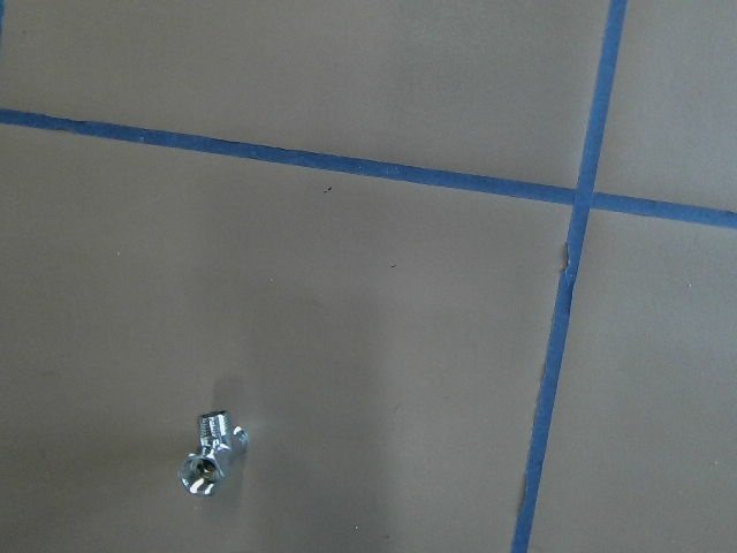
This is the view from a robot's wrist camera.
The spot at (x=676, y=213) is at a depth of 0.330 metres.
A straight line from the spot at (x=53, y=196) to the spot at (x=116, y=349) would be 0.112 metres long.
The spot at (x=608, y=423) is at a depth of 0.340 metres.
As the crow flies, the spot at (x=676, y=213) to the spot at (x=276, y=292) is 0.258 metres.
